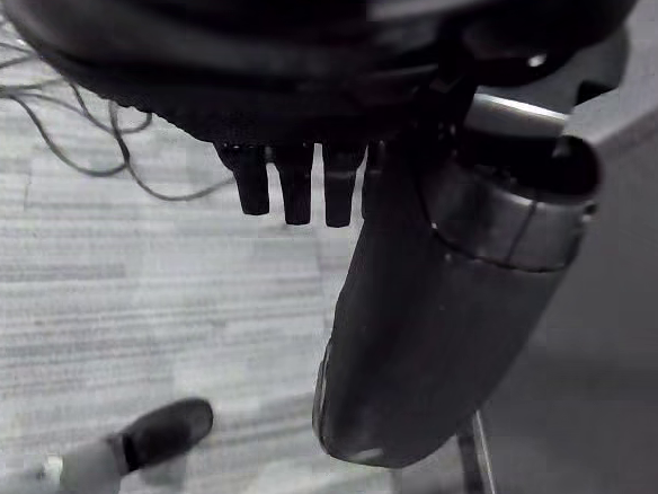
The distance from the camera to the spot at pixel (117,228) is twenty-three inches.
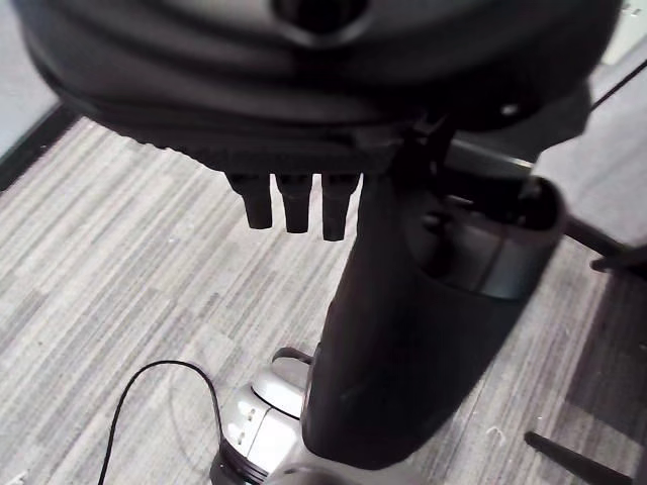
The distance from the camera to the spot at pixel (539,346) is twenty-three inches.
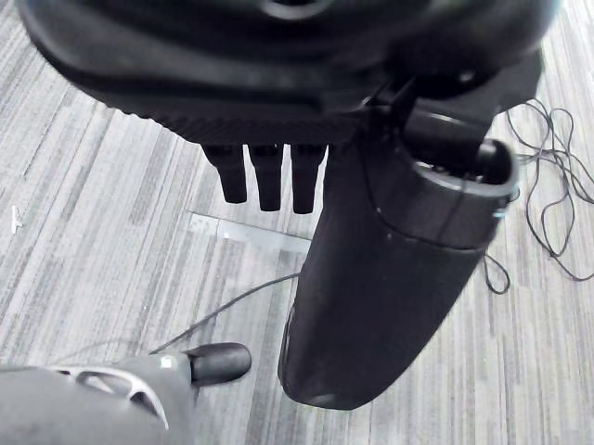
The distance from the camera to the spot at pixel (537,319) is thirty inches.
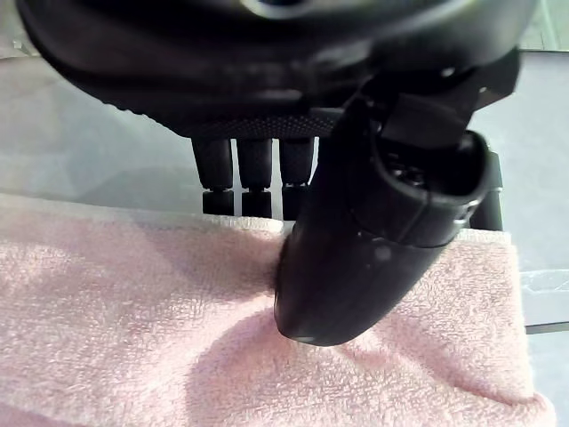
The distance from the camera to the spot at pixel (236,265) is four inches.
